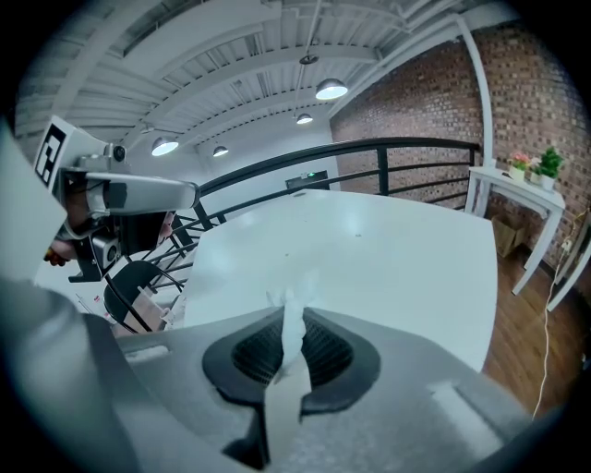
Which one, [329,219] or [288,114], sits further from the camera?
[288,114]

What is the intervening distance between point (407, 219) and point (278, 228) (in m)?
0.329

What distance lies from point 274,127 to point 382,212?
589.7 centimetres

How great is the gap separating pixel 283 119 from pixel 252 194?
10.428ft

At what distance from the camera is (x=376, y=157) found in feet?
9.629

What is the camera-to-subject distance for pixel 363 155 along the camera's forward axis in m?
3.449

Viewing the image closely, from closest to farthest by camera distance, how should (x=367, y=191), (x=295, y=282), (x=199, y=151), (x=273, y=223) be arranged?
(x=295, y=282)
(x=273, y=223)
(x=367, y=191)
(x=199, y=151)

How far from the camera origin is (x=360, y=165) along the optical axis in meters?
3.799

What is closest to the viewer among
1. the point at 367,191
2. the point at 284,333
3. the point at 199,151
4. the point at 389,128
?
the point at 284,333

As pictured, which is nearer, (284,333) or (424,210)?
(284,333)

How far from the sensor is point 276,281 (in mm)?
217

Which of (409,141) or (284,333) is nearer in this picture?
(284,333)

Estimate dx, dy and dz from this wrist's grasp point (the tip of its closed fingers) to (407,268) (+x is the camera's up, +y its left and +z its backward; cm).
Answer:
(1.0, -16.5, -6.2)

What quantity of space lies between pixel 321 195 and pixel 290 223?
0.259 metres

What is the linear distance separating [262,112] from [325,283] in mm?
5840

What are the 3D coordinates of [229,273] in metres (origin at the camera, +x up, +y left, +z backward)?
(-0.073, 0.139, -0.265)

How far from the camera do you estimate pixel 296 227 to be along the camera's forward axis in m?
0.369

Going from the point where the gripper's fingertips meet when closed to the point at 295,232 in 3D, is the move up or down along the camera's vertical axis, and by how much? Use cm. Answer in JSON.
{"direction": "up", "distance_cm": 6.7}

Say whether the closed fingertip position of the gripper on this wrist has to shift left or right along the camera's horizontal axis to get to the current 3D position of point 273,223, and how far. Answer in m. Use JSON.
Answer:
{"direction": "left", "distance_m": 0.070}

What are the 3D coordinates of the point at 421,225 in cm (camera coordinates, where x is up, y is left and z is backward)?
(2.5, -25.7, -23.5)

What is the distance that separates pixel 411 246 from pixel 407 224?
0.262 ft

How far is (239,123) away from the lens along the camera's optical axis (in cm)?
405.2

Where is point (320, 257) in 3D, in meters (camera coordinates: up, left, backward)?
(-0.034, -0.041, -0.242)

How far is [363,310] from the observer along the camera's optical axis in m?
0.140

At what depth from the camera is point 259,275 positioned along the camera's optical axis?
239mm

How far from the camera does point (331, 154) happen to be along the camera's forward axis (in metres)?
0.814

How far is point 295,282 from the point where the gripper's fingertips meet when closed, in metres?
0.100
